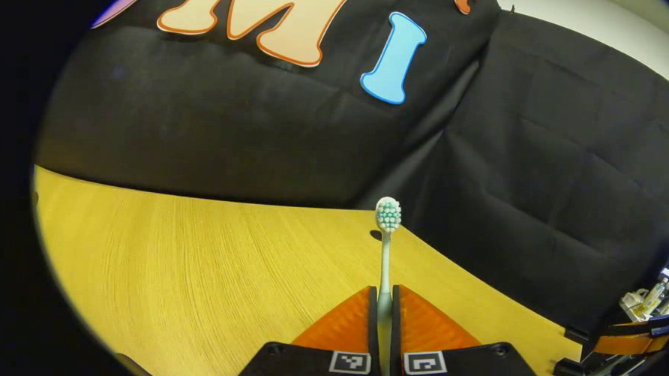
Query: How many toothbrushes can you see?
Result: There is one toothbrush.
Query: Can you see whether point (228,278) or point (453,203) is farther from the camera?
Result: Point (453,203)
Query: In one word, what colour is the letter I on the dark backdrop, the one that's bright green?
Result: Blue
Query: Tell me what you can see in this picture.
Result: Your gripper's orange and black fingers hold a toothbrush upright over a yellowish wood-grain table, with a black backdrop decorated with colourful letters behind it.
